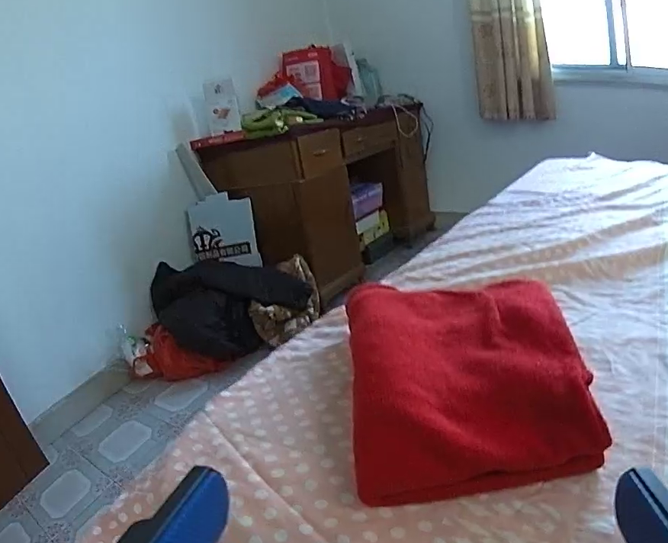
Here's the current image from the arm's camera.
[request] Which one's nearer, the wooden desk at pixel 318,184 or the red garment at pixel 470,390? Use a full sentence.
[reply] Looking at the wooden desk at pixel 318,184 and the red garment at pixel 470,390, what sits nearer the lens is the red garment.
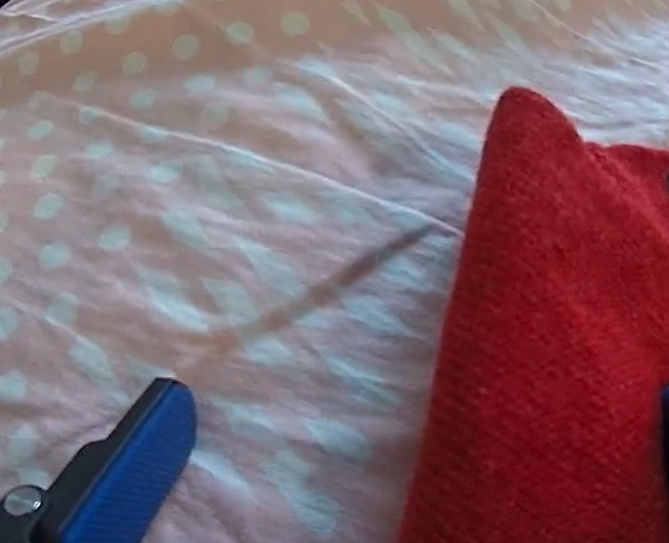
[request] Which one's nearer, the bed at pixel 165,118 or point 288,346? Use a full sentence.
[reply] Looking at the bed at pixel 165,118 and point 288,346, what sits nearer the lens is point 288,346.
